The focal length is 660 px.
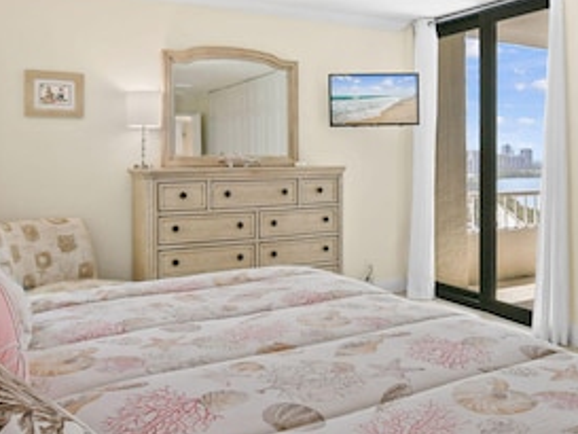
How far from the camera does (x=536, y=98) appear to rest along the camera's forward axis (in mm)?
4986

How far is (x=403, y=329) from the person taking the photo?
1.96 metres

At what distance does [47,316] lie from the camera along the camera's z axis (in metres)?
2.14

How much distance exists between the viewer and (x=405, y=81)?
544 centimetres

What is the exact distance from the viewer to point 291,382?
1529mm

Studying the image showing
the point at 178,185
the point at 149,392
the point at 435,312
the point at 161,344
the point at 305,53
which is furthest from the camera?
the point at 305,53

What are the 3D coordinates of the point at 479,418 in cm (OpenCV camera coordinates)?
(38, 40, 132)

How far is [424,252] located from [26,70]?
3.34 meters

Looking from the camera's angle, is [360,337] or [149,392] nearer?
[149,392]

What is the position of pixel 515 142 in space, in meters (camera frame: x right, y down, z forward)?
(1.80, -0.59, 5.09)

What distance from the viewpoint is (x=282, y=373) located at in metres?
1.58

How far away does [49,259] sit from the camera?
4.19 m

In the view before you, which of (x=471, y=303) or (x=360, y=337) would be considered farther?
(x=471, y=303)

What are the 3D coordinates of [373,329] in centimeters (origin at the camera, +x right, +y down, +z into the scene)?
(25, 33, 197)

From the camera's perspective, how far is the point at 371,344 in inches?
71.0

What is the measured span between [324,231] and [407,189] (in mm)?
1214

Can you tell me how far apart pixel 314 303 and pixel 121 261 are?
107 inches

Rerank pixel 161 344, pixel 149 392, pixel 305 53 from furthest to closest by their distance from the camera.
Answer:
pixel 305 53, pixel 161 344, pixel 149 392

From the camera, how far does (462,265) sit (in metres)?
5.66

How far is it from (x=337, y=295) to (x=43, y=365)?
3.37ft

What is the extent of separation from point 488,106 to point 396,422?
424 cm

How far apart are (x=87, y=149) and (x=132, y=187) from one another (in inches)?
15.3

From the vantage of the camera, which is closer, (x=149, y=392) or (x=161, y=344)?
(x=149, y=392)
